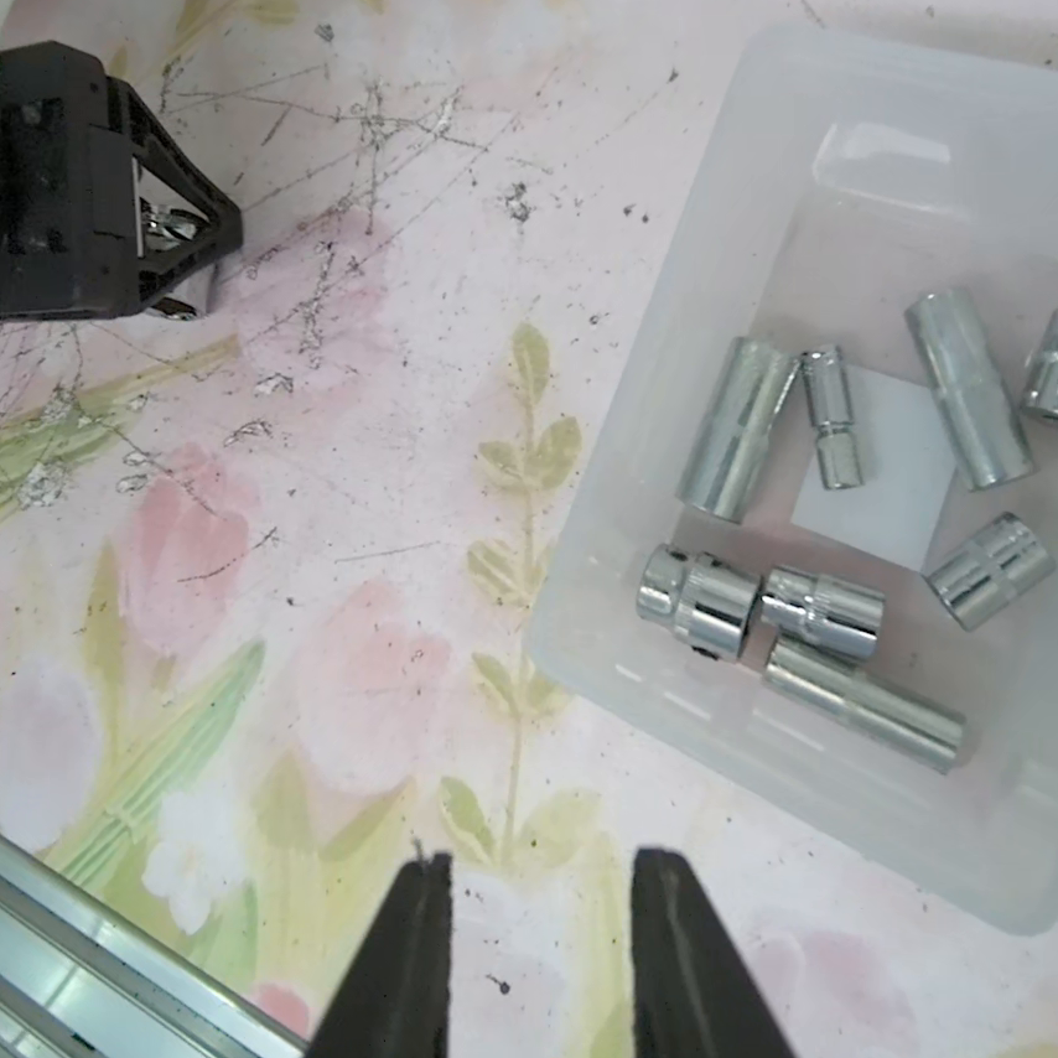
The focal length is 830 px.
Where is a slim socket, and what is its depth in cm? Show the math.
Position in the image: (753, 388)
Opposite edges: (708, 512), (770, 345)
Size in pixels = √((770 - 708)² + (512 - 345)²) = 178 px
True size ≈ 4.7 cm
Depth = focal length × true size / size in pixels = 830 × 4.7 / 178 = 21.9 cm
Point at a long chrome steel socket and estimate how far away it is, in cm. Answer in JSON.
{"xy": [810, 677], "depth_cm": 21.6}
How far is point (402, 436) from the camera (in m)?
0.288
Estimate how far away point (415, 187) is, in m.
0.299
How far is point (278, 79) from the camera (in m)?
0.328
